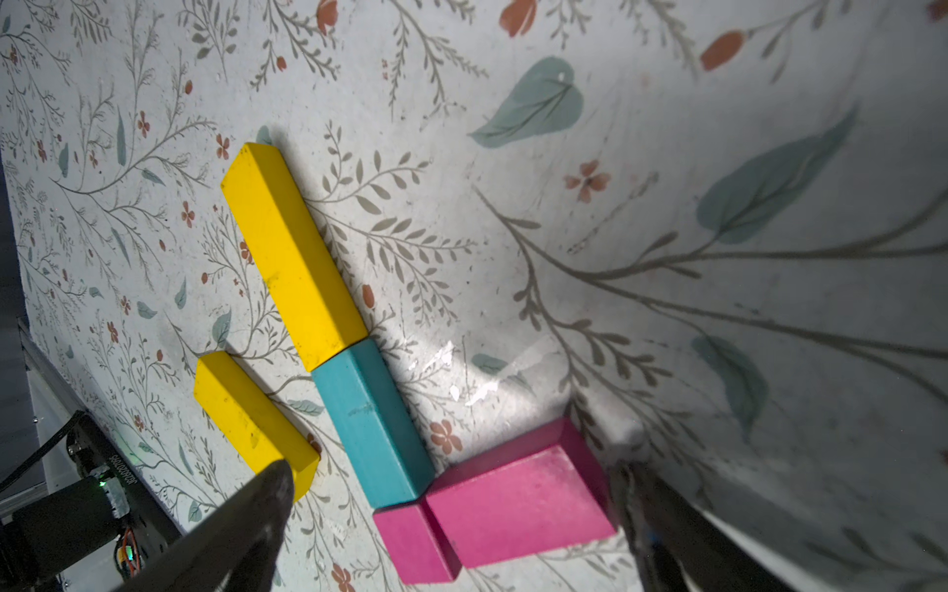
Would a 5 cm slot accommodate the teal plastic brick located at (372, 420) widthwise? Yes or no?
yes
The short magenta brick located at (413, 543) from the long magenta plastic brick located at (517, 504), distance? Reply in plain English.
The actual distance between the short magenta brick located at (413, 543) and the long magenta plastic brick located at (517, 504) is close to 5.3 cm.
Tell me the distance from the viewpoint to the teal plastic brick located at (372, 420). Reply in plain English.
The teal plastic brick located at (372, 420) lies at roughly 13.0 cm from the camera.
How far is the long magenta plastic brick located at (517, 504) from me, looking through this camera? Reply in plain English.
The distance between the lens and the long magenta plastic brick located at (517, 504) is 10.6 cm.
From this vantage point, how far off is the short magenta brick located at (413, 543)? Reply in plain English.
The short magenta brick located at (413, 543) appears at a camera distance of 13.1 cm.
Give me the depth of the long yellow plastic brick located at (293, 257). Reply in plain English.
From the lens, the long yellow plastic brick located at (293, 257) is about 13.5 cm away.
